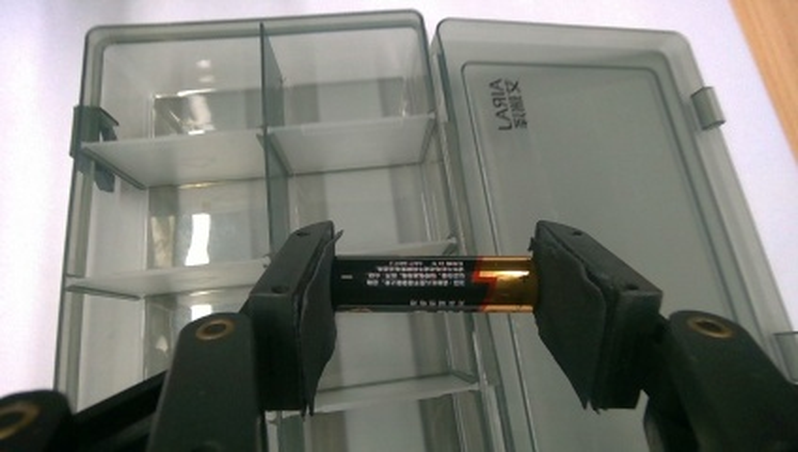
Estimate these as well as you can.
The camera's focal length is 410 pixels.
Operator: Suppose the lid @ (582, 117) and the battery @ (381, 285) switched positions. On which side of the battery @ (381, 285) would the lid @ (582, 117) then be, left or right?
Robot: left
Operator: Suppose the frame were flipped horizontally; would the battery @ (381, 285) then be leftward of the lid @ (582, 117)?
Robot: no
